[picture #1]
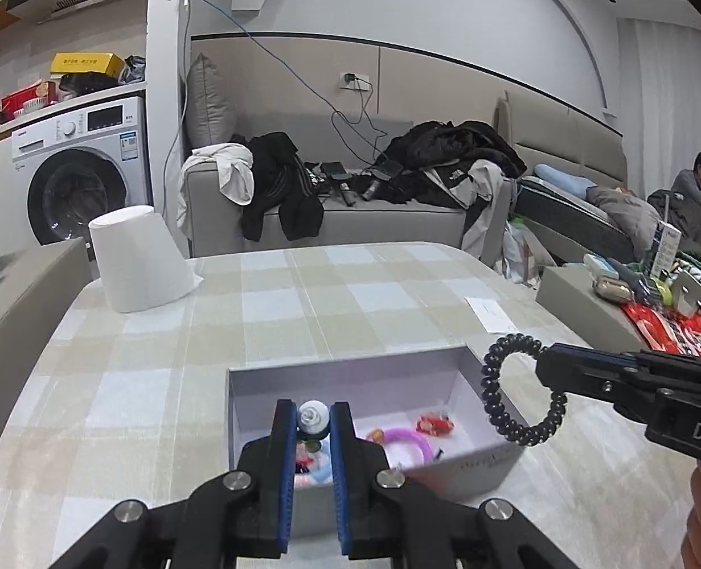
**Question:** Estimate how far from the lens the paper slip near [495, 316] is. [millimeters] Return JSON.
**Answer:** {"estimate_mm": 438}

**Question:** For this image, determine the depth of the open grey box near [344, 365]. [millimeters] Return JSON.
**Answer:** {"estimate_mm": 237}

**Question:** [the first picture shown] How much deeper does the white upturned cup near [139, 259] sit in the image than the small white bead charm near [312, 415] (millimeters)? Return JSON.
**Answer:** {"estimate_mm": 257}

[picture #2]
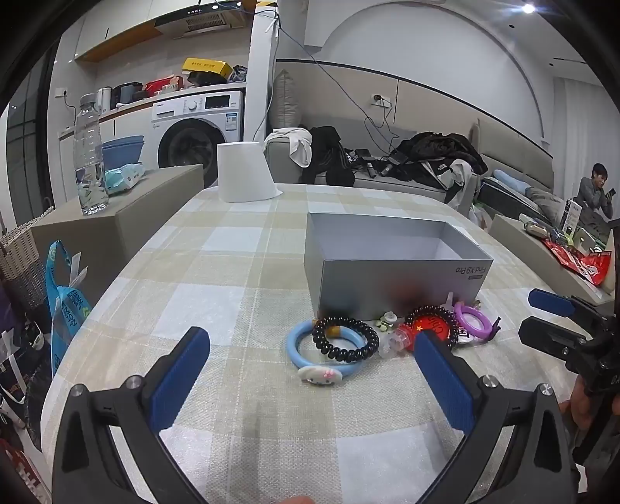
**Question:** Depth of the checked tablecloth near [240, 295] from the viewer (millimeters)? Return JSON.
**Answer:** {"estimate_mm": 222}

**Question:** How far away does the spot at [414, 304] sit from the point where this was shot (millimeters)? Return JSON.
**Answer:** {"estimate_mm": 206}

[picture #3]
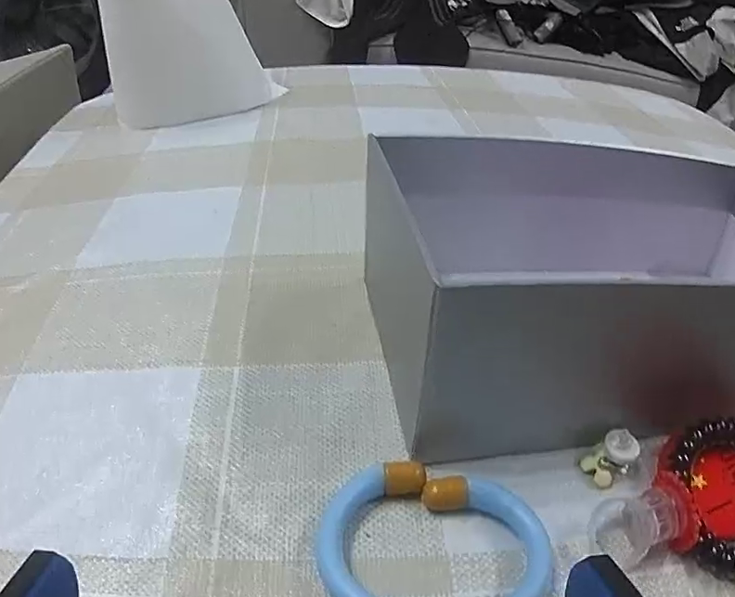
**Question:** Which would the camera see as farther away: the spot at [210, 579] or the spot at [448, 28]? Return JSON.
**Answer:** {"estimate": "spot at [448, 28]"}

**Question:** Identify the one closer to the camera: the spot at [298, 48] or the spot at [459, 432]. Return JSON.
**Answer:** {"estimate": "spot at [459, 432]"}

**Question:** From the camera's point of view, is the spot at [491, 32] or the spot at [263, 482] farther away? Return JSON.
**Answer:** {"estimate": "spot at [491, 32]"}

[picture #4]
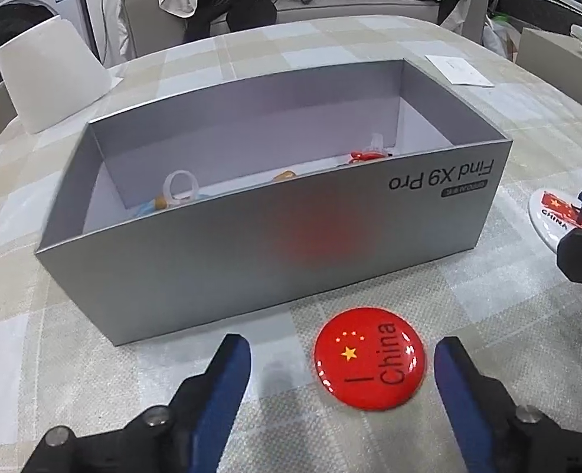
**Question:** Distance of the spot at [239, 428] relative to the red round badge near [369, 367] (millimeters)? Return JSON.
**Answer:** {"estimate_mm": 53}

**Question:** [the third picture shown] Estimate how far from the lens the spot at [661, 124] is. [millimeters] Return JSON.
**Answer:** {"estimate_mm": 482}

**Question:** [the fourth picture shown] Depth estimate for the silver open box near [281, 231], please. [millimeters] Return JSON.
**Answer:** {"estimate_mm": 123}

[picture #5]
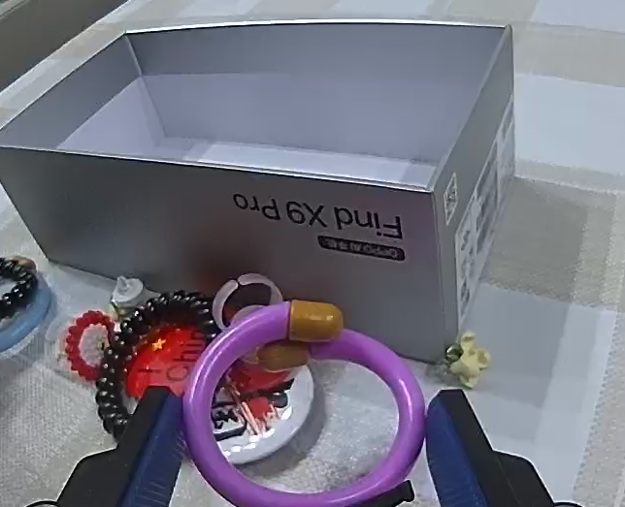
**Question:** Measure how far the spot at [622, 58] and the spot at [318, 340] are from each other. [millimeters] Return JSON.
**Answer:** {"estimate_mm": 258}

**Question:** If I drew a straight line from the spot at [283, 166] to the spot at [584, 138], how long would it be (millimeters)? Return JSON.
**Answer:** {"estimate_mm": 133}

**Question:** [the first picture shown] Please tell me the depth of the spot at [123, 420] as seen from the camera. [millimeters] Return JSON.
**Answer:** {"estimate_mm": 229}

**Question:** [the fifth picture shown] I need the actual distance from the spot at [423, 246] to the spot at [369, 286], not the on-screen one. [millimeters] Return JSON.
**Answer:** {"estimate_mm": 23}

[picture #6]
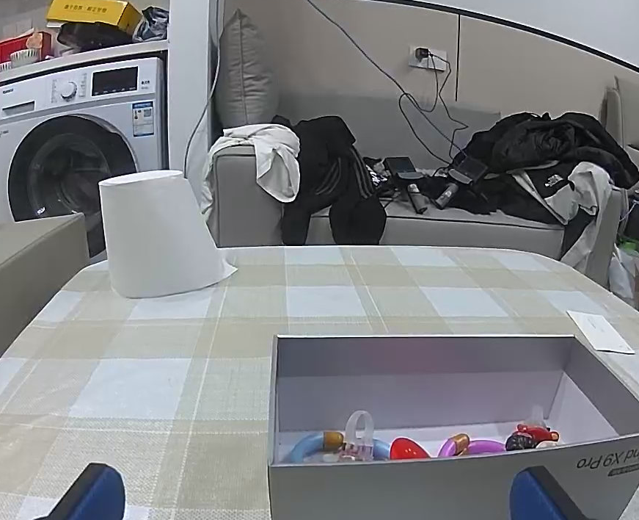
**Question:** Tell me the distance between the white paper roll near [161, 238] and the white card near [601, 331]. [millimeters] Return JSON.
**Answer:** {"estimate_mm": 454}

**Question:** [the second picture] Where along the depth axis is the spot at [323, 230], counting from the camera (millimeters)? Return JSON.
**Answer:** {"estimate_mm": 265}

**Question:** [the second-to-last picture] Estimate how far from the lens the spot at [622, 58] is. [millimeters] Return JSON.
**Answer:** {"estimate_mm": 282}

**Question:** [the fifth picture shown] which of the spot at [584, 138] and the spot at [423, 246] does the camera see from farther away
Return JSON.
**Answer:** {"estimate": "spot at [584, 138]"}

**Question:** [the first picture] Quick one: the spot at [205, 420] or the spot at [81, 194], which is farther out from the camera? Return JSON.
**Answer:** {"estimate": "spot at [81, 194]"}

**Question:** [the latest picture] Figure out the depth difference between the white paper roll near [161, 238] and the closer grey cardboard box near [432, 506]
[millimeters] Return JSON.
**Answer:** {"estimate_mm": 280}

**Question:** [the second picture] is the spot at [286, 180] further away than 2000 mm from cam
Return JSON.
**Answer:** {"estimate": false}

